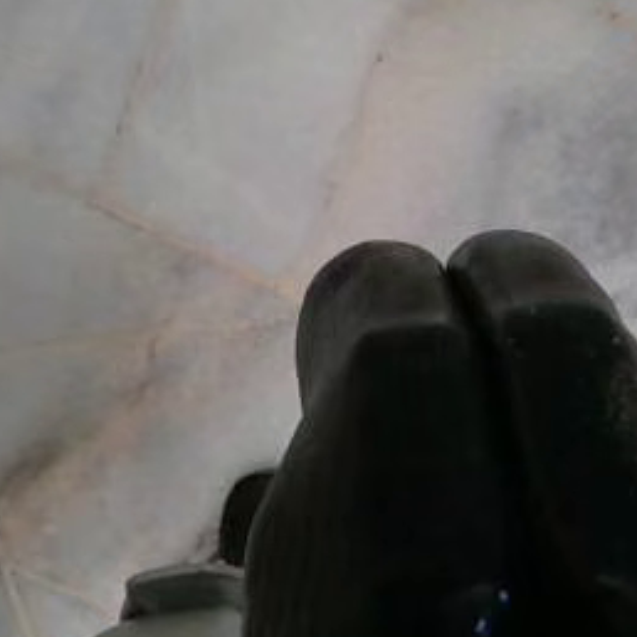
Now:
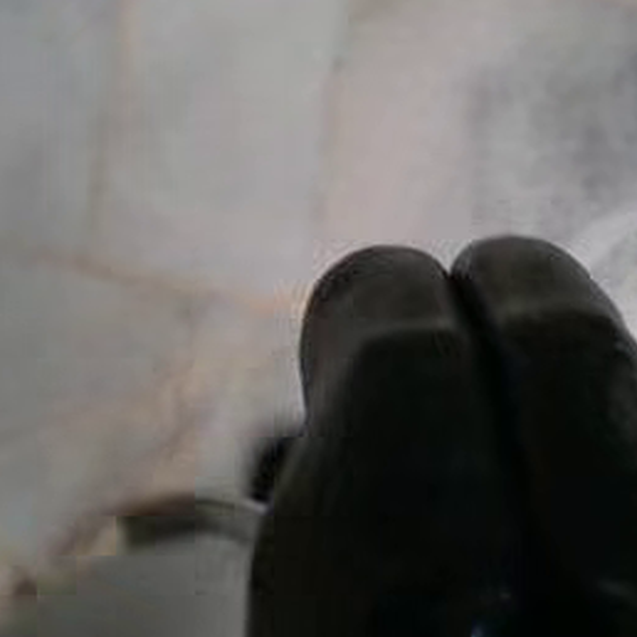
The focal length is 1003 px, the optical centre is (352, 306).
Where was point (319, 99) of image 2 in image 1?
[354, 86]
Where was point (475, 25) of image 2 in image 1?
[524, 45]
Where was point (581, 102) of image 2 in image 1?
[614, 142]
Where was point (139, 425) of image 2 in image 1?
[110, 367]
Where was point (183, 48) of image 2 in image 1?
[232, 8]
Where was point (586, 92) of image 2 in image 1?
[621, 133]
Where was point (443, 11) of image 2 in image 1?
[495, 23]
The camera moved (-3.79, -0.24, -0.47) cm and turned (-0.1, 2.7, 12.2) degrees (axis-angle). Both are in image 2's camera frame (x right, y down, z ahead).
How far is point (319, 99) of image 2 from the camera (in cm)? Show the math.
Same point in image 1: (354, 86)
Lens distortion: small
Without the rotation = (354, 86) rotated by (0.1, -2.7, -12.2) degrees = (260, 93)
Disparity in x = 260 - 319 = -59 px
Pixels from centre = 260 - 352 = -92 px
Depth = (focal length * move right - pixels from centre * move ahead) / disparity = (1003 * (-3.79) - (-92) * (-0.47)) / (-59) = (-3801.37 - 43.24) / (-59) = -3844.61 / (-59) = 65.2 cm
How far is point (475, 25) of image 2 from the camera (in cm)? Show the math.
Same point in image 1: (524, 45)
Lens distortion: small
Without the rotation = (524, 45) rotated by (0.1, -2.7, -12.2) degrees = (417, 19)
Disparity in x = 417 - 475 = -58 px
Pixels from centre = 417 - 352 = 65 px
Depth = (focal length * move right - pixels from centre * move ahead) / disparity = (1003 * (-3.79) - 65 * (-0.47)) / (-58) = (-3801.37 - (-30.55)) / (-58) = -3770.82 / (-58) = 65.0 cm
